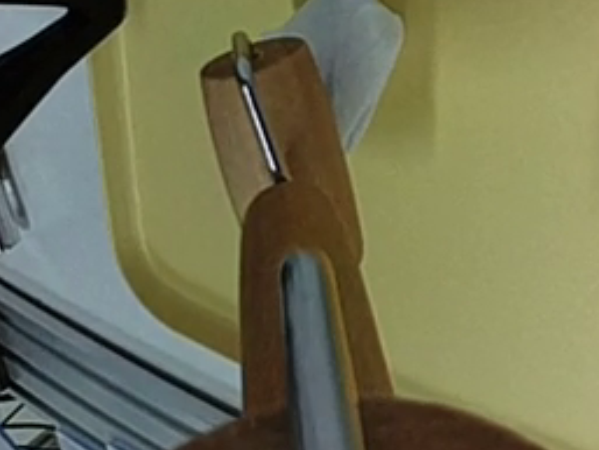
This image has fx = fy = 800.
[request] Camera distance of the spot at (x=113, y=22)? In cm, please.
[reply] 28 cm
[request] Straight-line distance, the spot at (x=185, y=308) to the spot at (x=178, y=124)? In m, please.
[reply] 0.08 m
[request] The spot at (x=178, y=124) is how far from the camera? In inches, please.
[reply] 11 in
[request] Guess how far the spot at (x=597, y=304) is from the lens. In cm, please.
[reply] 23 cm
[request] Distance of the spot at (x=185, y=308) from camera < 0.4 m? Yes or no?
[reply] yes
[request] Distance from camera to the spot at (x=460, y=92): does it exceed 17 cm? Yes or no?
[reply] yes
